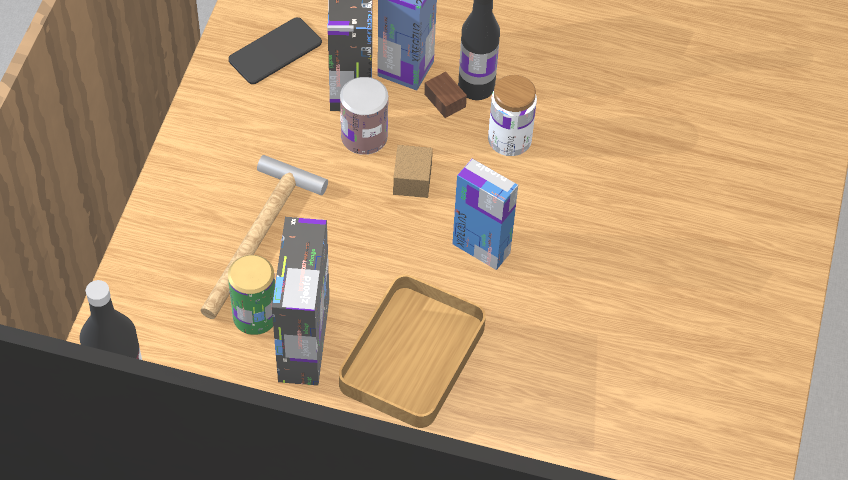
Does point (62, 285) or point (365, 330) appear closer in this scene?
point (365, 330)

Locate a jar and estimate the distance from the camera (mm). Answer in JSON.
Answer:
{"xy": [512, 115], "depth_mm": 2764}

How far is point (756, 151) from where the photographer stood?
9.429ft

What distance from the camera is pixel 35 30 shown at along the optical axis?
2.80 m

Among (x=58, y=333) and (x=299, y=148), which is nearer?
(x=299, y=148)

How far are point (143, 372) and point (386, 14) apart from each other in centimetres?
90.5

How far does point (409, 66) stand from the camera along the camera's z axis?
2882mm

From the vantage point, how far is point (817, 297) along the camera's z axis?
2724 millimetres

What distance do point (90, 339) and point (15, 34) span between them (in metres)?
1.92

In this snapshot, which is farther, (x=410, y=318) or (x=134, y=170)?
(x=134, y=170)

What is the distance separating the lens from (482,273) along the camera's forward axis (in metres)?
2.73

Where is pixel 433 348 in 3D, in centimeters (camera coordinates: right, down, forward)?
(1.4, 15.9, 265.4)

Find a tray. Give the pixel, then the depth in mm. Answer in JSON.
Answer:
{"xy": [412, 351], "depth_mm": 2650}

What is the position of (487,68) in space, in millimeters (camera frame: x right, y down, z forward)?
(100, -270, 2855)

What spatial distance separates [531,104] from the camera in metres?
2.77

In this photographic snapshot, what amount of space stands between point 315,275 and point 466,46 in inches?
21.08

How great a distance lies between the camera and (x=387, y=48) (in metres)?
2.87

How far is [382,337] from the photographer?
2662 millimetres

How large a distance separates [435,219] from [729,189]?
46.4 cm
